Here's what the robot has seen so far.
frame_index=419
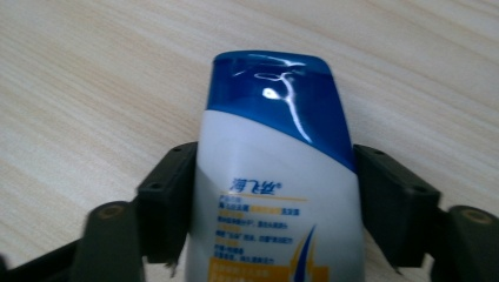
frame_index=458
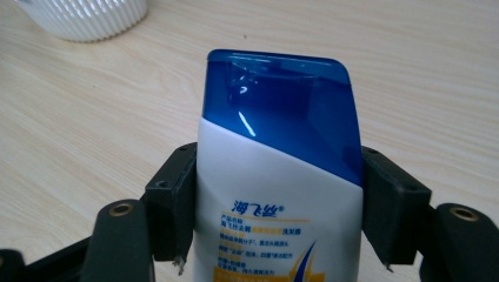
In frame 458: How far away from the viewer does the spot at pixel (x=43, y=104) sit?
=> 25.4 cm
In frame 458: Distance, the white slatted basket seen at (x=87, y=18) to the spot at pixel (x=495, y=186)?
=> 39.8 cm
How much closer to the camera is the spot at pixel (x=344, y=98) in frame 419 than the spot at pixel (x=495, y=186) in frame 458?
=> 6.9 cm
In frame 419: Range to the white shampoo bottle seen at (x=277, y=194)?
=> 7.2 cm
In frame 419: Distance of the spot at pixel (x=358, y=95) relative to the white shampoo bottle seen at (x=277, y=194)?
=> 6.6 cm
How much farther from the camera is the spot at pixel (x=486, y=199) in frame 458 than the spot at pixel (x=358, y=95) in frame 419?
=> 6.6 cm
